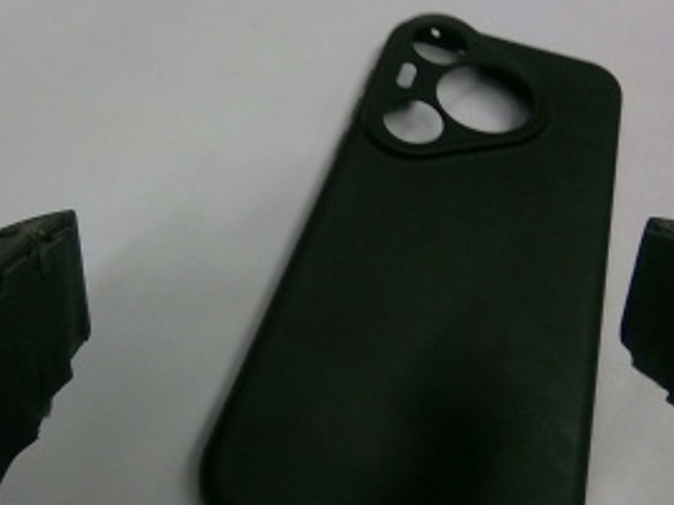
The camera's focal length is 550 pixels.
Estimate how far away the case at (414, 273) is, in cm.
13.5
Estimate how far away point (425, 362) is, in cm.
12.3
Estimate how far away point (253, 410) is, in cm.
11.6
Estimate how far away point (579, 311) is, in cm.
13.1
